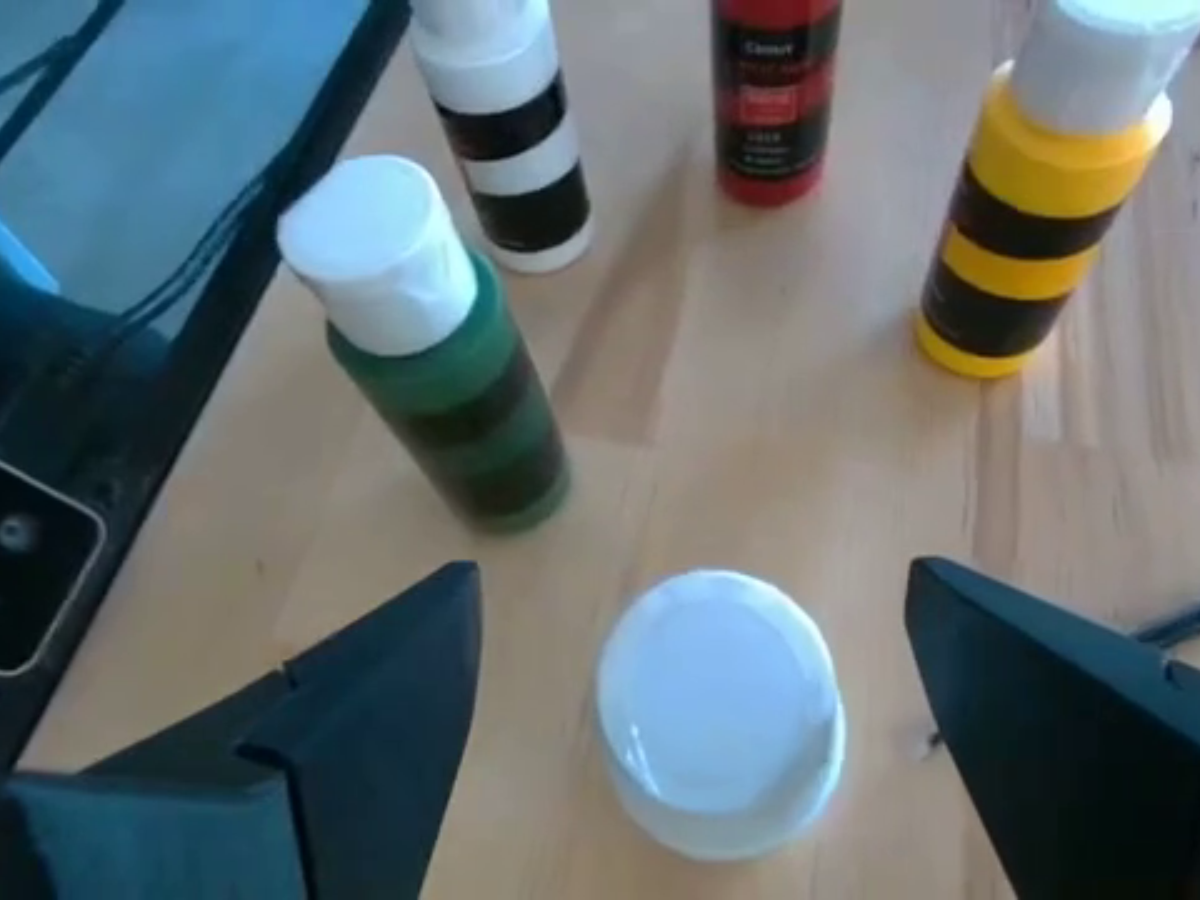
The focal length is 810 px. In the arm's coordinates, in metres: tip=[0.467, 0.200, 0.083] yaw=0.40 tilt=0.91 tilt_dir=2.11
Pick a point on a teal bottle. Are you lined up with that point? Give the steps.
Teal bottle: at (426, 338)
Going straight down, the gripper lands at: (711, 586)
Error right in the picture ≈ -0.047 m
Error up in the picture ≈ 0.048 m
Picture right, in the arm's axes = (cos(yaw), sin(yaw)) = (cos(0.40), sin(0.40)) = (0.921, 0.389)
Picture up, in the arm's axes = (-sin(yaw), cos(yaw)) = (-0.389, 0.921)
Move = error right × picture right + error up × picture up = -0.047 × (0.921, 0.389) + 0.048 × (-0.389, 0.921) = (-0.062, 0.026) m
Goal = tip + move = (0.467, 0.200) + (-0.062, 0.026) = (0.405, 0.226) m
Length of the move = √((-0.062)² + 0.026²) = 0.067 m
Lined up (within 0.02 m)? 0.067 ≥ 0.02, so no
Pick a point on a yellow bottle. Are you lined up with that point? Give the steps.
Yellow bottle: at (1076, 116)
Going straight down, the gripper lands at: (711, 586)
Error right in the picture ≈ 0.069 m
Error up in the picture ≈ 0.086 m
Picture right, in the arm's axes = (cos(yaw), sin(yaw)) = (cos(0.40), sin(0.40)) = (0.921, 0.389)
Picture up, in the arm's axes = (-sin(yaw), cos(yaw)) = (-0.389, 0.921)
Move = error right × picture right + error up × picture up = 0.069 × (0.921, 0.389) + 0.086 × (-0.389, 0.921) = (0.030, 0.106) m
Goal = tip + move = (0.467, 0.200) + (0.030, 0.106) = (0.497, 0.306) m
Length of the move = √(0.030² + 0.106²) = 0.110 m
Lined up (within 0.02 m)? 0.110 ≥ 0.02, so no
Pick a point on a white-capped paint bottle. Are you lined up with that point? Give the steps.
White-capped paint bottle: at (543, 203)
Going straight down, the gripper lands at: (711, 586)
Error right in the picture ≈ -0.044 m
Error up in the picture ≈ 0.132 m
Picture right, in the arm's axes = (cos(yaw), sin(yaw)) = (cos(0.40), sin(0.40)) = (0.921, 0.389)
Picture up, in the arm's axes = (-sin(yaw), cos(yaw)) = (-0.389, 0.921)
Move = error right × picture right + error up × picture up = -0.044 × (0.921, 0.389) + 0.132 × (-0.389, 0.921) = (-0.092, 0.104) m
Goal = tip + move = (0.467, 0.200) + (-0.092, 0.104) = (0.375, 0.304) m
Length of the move = √((-0.092)² + 0.104²) = 0.139 m
Lined up (within 0.02 m)? 0.139 ≥ 0.02, so no
